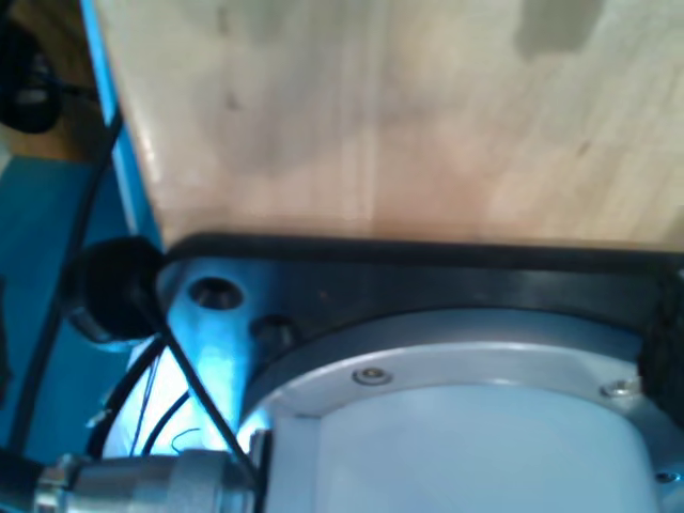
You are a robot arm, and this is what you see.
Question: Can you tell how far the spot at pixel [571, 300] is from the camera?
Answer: Depth: 13.3 cm.

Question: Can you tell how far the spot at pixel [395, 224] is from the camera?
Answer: Depth: 12.9 cm.

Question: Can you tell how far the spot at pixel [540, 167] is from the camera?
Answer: Depth: 11.6 cm.

